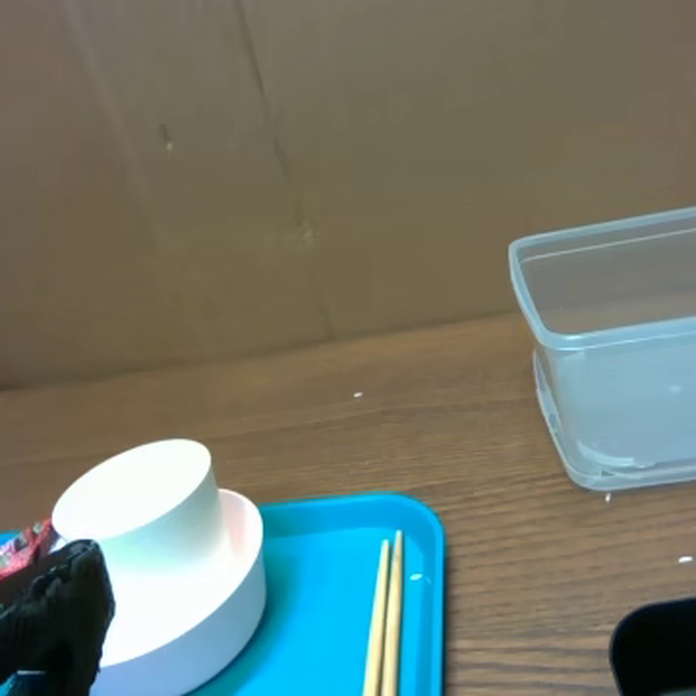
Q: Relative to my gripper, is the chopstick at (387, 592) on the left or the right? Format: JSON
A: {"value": "left"}
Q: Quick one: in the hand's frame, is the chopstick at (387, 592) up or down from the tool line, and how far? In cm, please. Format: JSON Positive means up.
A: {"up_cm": -18.4}
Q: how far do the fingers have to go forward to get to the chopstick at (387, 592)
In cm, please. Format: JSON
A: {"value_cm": 17.4}
